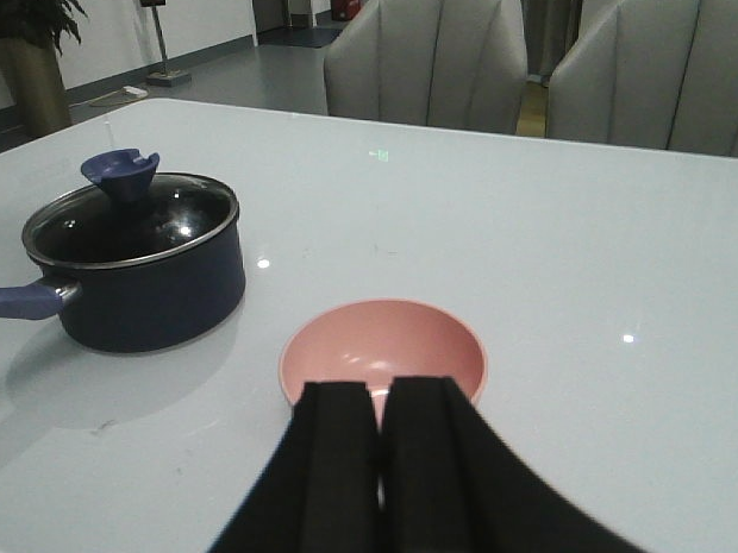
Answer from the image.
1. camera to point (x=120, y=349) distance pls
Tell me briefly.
Approximately 47.5 cm.
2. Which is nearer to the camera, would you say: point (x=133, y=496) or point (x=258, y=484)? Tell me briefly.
The nearer one is point (x=258, y=484).
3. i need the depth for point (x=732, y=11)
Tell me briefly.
I'd estimate 110.7 cm.
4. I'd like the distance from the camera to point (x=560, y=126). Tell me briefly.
I'd say 119.1 cm.
